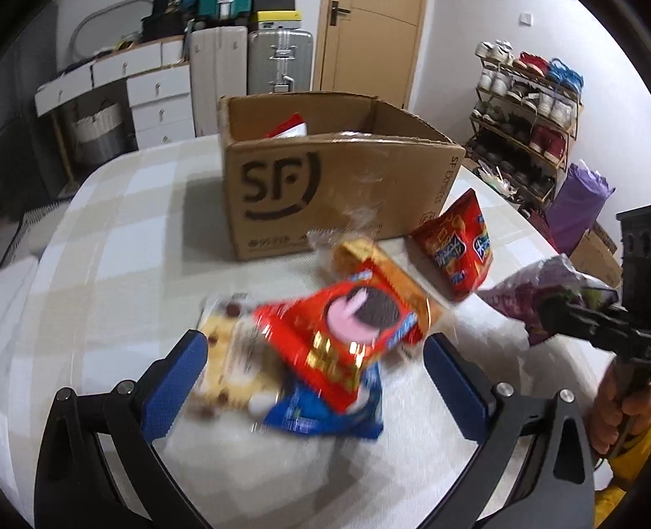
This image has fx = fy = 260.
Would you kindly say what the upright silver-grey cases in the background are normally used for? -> They are suitcases, normally used for carrying clothes and belongings when travelling.
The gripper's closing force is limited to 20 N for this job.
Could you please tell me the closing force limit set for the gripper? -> The closing force limit is 20 N.
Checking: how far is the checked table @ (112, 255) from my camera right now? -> 0.198 m.
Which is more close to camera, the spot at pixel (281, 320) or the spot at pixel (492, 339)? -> The spot at pixel (281, 320).
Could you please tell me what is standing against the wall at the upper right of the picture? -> It is a rack with several tiers of shoes.
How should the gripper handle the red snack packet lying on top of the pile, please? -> Grip it gently to avoid crushing it.
